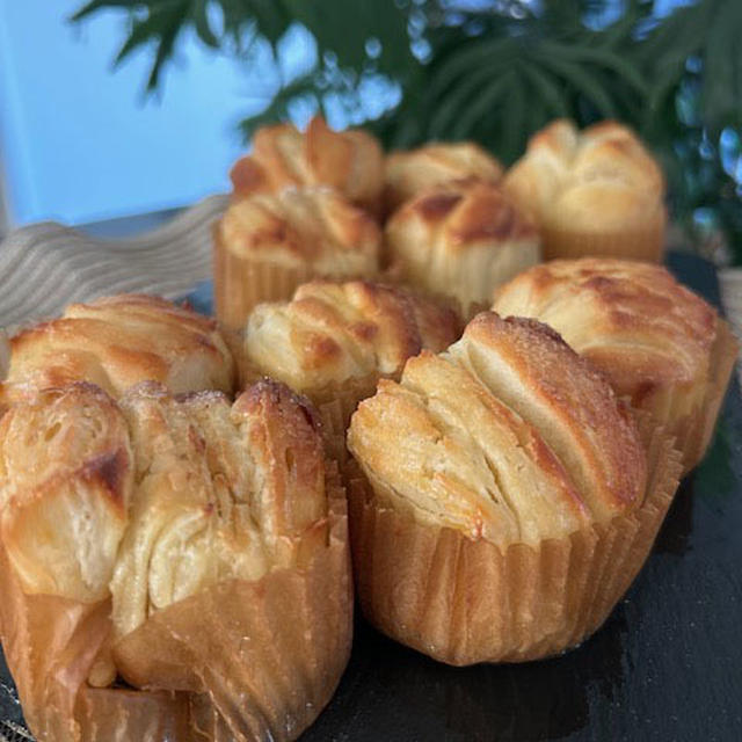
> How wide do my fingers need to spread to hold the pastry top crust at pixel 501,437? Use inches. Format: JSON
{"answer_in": 2.4}
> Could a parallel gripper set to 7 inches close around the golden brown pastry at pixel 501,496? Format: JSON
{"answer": true}
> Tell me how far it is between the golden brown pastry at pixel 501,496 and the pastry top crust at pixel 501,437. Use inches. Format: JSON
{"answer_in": 0.5}
